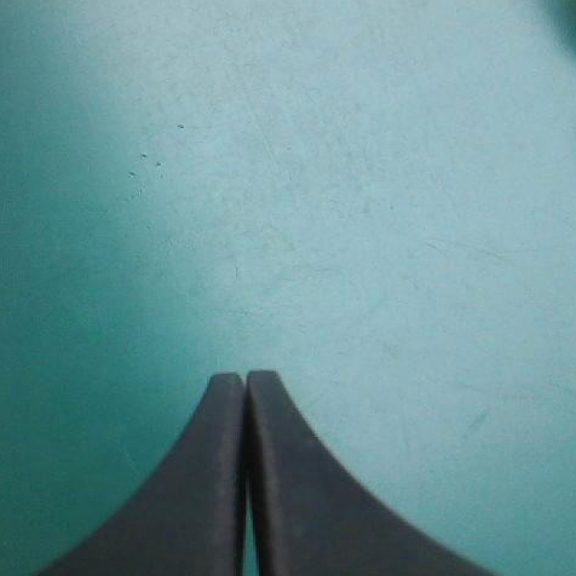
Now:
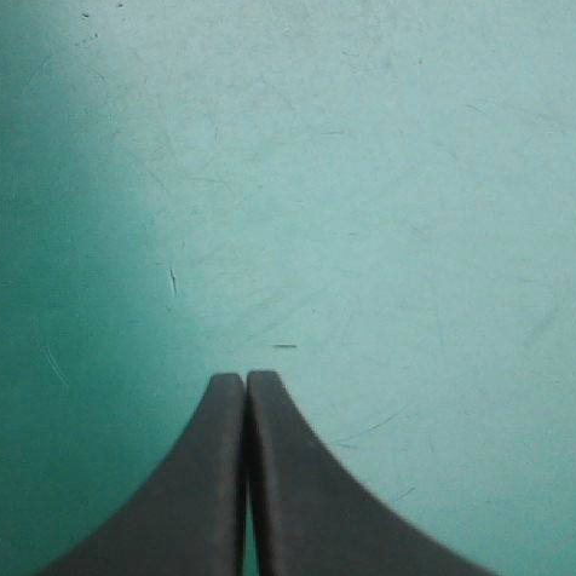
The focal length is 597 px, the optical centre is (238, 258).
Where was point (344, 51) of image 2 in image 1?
[330, 203]
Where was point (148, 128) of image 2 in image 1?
[187, 272]
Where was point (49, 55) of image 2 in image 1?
[110, 214]
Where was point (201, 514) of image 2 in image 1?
on the gripper
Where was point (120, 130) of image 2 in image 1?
[167, 274]
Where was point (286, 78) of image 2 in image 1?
[287, 227]
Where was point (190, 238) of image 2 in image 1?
[222, 359]
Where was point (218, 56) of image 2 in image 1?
[236, 211]
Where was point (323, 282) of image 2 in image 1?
[318, 390]
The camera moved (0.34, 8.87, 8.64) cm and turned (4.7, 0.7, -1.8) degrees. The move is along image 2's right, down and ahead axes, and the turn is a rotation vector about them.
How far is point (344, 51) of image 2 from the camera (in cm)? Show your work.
Same point in image 1: (330, 203)
Lens distortion: small
Without the rotation = (330, 203) rotated by (-4.7, -0.7, 1.8) degrees = (323, 255)
Parallax in y = 255 - 51 = 204 px
Pixels from centre = 255 - 258 = -3 px
Depth = (focal length * move down - pixels from centre * move ahead) / parallax = (597 * 8.87 - (-3) * 8.64) / 204 = (5295.39 - (-25.92)) / 204 = 5321.31 / 204 = 26.1 cm
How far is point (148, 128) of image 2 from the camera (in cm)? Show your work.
Same point in image 1: (187, 272)
Lens distortion: small
Without the rotation = (187, 272) rotated by (-4.7, -0.7, 1.8) degrees = (178, 320)
Parallax in y = 320 - 128 = 192 px
Pixels from centre = 320 - 258 = 62 px
Depth = (focal length * move down - pixels from centre * move ahead) / parallax = (597 * 8.87 - 62 * 8.64) / 192 = (5295.39 - 535.68) / 192 = 4759.71 / 192 = 24.8 cm
